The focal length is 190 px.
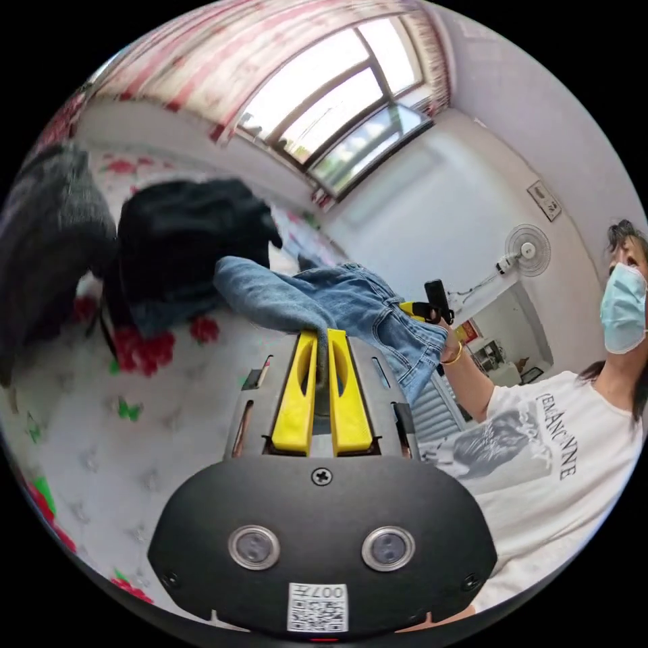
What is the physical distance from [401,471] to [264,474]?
4.2 cm

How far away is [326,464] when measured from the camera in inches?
1.95

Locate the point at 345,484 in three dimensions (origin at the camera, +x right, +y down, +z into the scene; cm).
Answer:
(0.5, 4.5, 4.4)

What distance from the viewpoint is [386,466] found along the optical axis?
4.8 cm

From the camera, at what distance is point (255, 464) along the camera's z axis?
48 millimetres

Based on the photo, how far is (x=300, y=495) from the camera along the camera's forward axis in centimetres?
4.1

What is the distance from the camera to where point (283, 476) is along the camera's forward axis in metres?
0.046

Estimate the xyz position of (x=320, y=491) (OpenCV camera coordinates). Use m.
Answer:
(-0.002, 0.046, 0.042)

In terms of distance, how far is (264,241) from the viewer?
0.339 meters

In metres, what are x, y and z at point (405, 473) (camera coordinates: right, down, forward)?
(0.024, 0.044, 0.046)

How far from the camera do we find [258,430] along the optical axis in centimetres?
6.3

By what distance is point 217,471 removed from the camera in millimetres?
44

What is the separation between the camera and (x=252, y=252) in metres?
0.339
